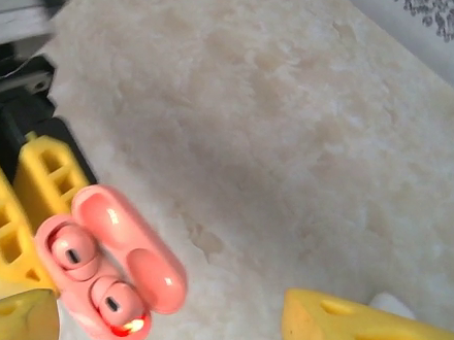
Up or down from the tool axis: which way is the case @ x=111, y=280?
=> Down.
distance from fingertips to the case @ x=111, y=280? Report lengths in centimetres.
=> ~6.9 cm.
